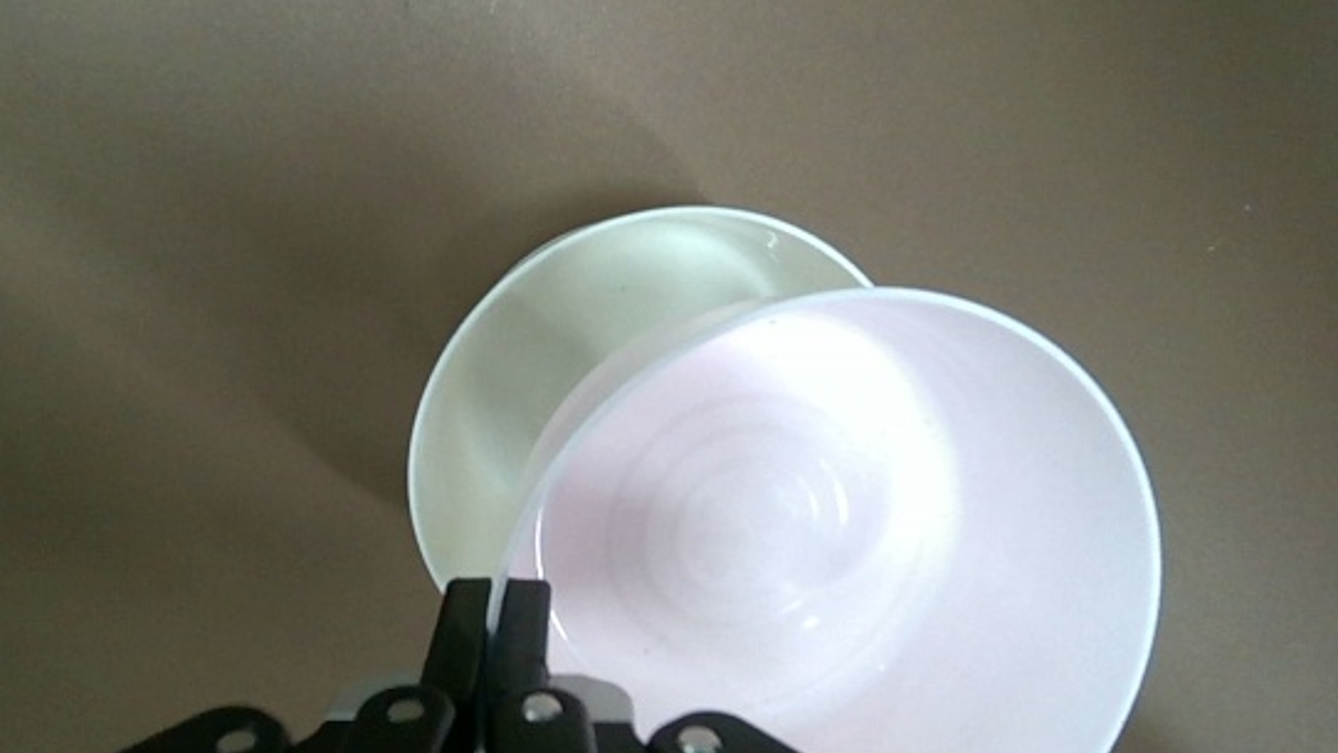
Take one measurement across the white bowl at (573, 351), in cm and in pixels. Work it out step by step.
True size ≈ 11.7 cm
Edges: (408, 496), (766, 217)
Apparent size = √((766 - 408)² + (496 - 217)²) = 454 px
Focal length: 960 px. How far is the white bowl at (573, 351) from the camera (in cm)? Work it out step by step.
Depth = focal length × true size / apparent size = 960 × 11.7 / 454 = 24.7 cm
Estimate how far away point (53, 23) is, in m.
0.214
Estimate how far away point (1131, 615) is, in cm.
16.1
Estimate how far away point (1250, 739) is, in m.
0.329
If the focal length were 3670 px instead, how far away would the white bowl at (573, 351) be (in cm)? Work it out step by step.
Depth = focal length × true size / apparent size = 3670 × 11.7 / 454 = 94.6 cm
